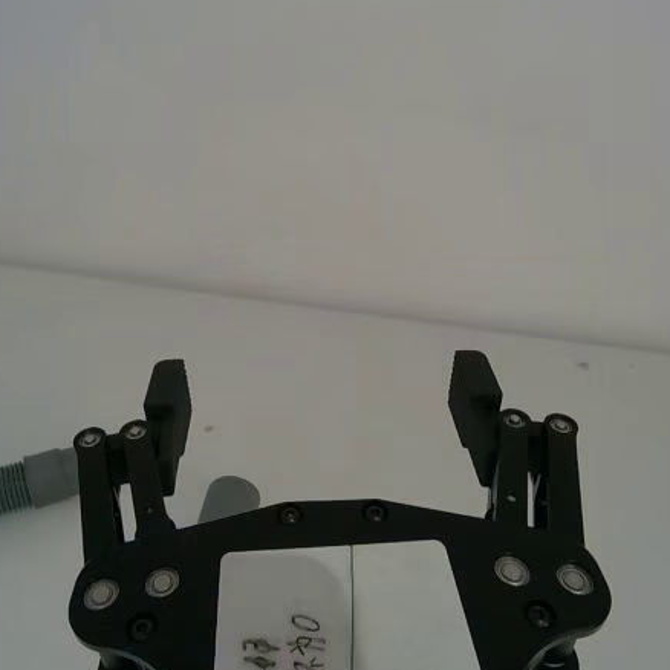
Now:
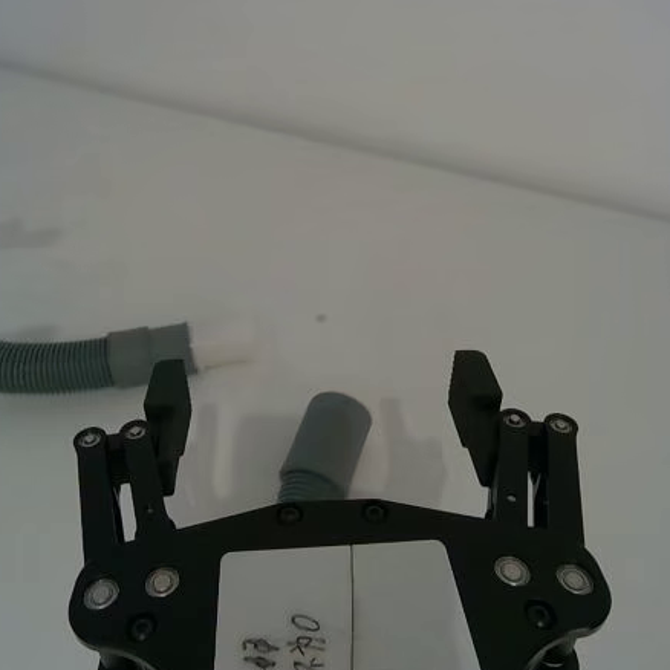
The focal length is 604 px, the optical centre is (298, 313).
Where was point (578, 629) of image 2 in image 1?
on the gripper
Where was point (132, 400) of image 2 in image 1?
[52, 511]
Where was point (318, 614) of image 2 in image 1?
on the gripper
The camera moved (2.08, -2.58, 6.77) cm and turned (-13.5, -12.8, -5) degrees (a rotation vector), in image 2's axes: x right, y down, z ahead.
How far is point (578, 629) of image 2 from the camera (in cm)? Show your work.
Same point in image 1: it moves with the camera, so can't triangulate
Estimated depth ≈ 10.0 cm
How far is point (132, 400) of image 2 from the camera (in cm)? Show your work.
Same point in image 1: (52, 511)
Lens distortion: small
Without the rotation = (52, 511) rotated by (13.5, 12.8, 5) degrees = (197, 340)
Shift in x = 197 - 132 = 65 px
Pixels from centre = 197 - 298 = -101 px
Depth = (focal length · move right - pixels from centre · move ahead) / shift = (604 · 2.08 - (-101) · 6.77) / 65 = (1256.32 - (-683.77)) / 65 = 1940.09 / 65 = 29.8 cm
